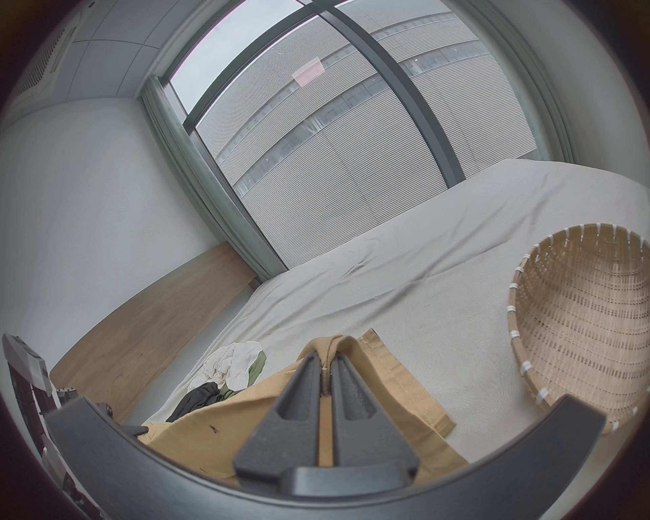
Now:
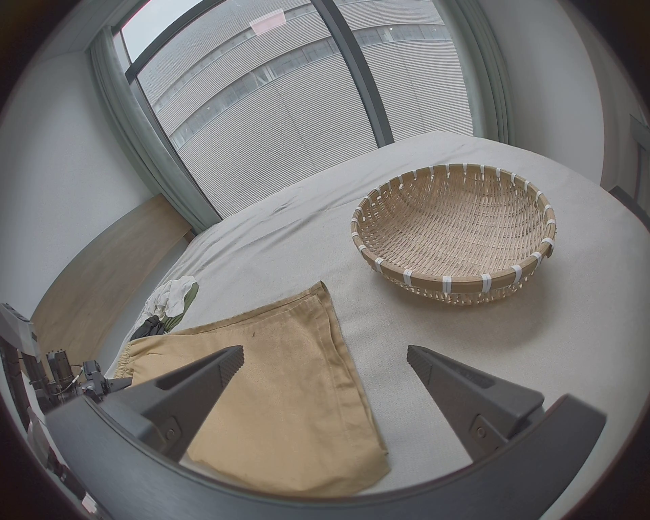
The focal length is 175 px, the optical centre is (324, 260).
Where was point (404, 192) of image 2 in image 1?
[540, 264]
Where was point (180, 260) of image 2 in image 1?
[244, 311]
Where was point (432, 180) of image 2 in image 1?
[566, 245]
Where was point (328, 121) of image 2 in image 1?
[392, 162]
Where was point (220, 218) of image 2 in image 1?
[286, 268]
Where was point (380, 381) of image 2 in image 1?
out of view
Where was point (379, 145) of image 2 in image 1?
[449, 182]
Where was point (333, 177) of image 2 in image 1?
[413, 227]
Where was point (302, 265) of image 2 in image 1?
[413, 368]
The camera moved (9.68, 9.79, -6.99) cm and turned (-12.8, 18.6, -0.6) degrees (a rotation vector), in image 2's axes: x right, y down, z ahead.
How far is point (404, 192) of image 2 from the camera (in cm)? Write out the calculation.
In image 1: (540, 264)
Lens distortion: too large to triangulate
Depth by eye ≈ 30.4 cm
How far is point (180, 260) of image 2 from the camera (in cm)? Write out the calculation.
In image 1: (244, 311)
Lens distortion: too large to triangulate
Depth by eye ≈ 91.2 cm
